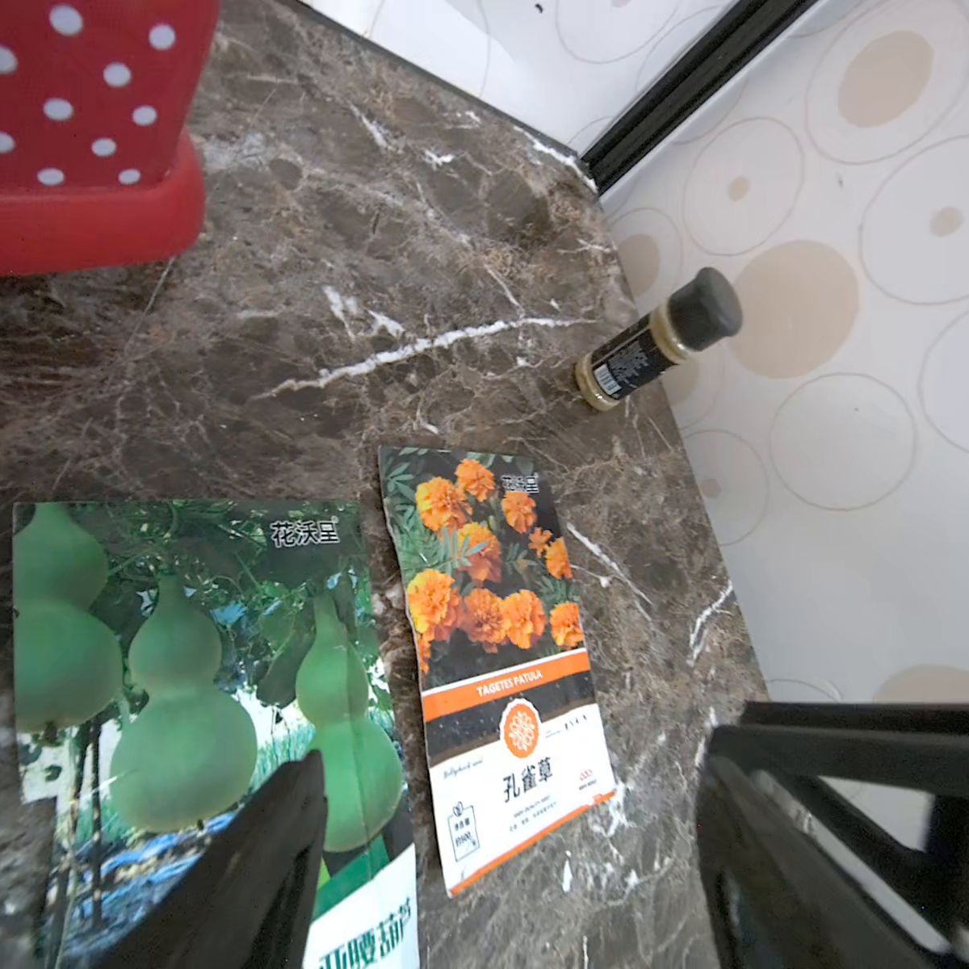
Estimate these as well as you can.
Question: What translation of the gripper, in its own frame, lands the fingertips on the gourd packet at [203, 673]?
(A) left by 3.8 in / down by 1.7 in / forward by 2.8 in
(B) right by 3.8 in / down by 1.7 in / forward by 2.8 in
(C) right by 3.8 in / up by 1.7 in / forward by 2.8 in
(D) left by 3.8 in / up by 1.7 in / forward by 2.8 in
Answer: (A) left by 3.8 in / down by 1.7 in / forward by 2.8 in

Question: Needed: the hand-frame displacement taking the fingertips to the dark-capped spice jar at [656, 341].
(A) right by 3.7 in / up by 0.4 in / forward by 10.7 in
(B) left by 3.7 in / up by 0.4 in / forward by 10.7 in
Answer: (A) right by 3.7 in / up by 0.4 in / forward by 10.7 in

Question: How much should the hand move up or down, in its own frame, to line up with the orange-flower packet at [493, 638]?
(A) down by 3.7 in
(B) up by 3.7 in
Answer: (A) down by 3.7 in

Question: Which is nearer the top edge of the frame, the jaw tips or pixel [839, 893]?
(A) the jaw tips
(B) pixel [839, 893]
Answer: (A) the jaw tips

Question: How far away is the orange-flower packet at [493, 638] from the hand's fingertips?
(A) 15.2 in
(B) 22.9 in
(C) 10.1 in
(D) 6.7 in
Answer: (D) 6.7 in

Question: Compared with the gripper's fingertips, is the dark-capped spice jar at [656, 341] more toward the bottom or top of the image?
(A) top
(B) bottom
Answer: (A) top

